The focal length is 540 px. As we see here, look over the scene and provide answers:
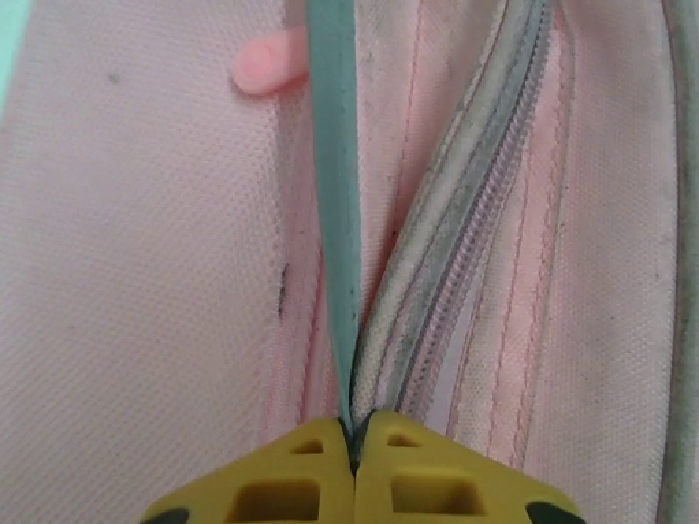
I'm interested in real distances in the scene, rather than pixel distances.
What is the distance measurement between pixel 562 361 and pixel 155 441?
0.313 ft

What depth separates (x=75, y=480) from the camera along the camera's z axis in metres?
0.12

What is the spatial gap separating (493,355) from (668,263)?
0.05m

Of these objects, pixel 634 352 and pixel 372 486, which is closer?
pixel 372 486

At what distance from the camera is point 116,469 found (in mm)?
122

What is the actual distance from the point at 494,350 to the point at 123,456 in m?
0.09

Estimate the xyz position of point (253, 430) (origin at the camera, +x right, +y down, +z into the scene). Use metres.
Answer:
(-0.022, 0.038, 0.122)

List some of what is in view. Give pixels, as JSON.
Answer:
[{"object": "zipper", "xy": [476, 222]}]

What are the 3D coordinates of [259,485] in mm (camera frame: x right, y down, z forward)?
(-12, 29, 71)

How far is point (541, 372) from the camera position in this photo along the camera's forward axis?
0.12m

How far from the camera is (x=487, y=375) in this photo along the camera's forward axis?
4.65 inches

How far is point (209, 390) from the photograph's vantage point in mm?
125

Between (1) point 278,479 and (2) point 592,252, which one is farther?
(2) point 592,252

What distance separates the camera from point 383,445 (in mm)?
79

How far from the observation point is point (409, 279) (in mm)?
106

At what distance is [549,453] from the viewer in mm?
118

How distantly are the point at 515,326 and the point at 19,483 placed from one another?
0.386ft
